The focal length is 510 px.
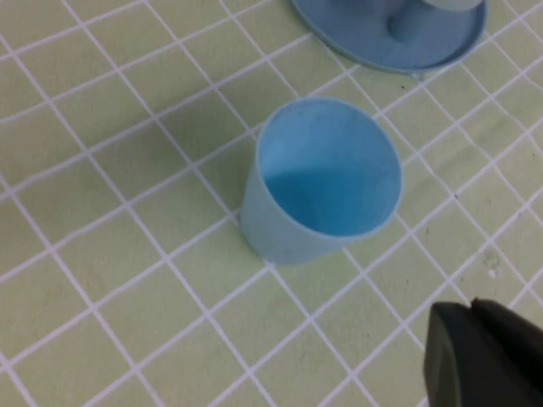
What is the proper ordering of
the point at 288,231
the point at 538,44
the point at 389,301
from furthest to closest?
the point at 538,44 → the point at 389,301 → the point at 288,231

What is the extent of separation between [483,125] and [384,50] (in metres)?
0.10

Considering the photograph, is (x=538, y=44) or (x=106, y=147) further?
(x=538, y=44)

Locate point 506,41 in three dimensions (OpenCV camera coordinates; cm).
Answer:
(22.3, -15.8, 48.4)

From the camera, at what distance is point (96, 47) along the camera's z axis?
365mm

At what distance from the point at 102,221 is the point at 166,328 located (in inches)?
3.03

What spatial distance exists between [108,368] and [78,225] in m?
0.09

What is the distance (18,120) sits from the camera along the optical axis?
328mm

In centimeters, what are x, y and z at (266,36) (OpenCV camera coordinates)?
(0.0, -13.9, 41.3)

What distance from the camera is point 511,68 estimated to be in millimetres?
472

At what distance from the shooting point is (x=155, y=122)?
35.5 centimetres

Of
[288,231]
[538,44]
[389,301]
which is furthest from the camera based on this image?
[538,44]

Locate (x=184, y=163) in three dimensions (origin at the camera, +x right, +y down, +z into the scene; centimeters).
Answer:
(-5.6, -3.2, 34.9)

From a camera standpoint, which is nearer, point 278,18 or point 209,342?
point 209,342

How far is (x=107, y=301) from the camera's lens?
0.30 meters

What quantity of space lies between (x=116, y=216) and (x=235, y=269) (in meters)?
0.08

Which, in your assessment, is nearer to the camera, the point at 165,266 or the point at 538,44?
the point at 165,266

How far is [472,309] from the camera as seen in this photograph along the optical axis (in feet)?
0.35

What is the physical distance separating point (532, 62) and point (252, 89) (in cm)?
27.9

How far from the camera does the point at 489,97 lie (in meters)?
0.45

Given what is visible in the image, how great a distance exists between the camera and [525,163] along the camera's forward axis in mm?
430

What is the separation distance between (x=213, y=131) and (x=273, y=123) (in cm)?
10.3

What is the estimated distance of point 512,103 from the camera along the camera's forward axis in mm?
456
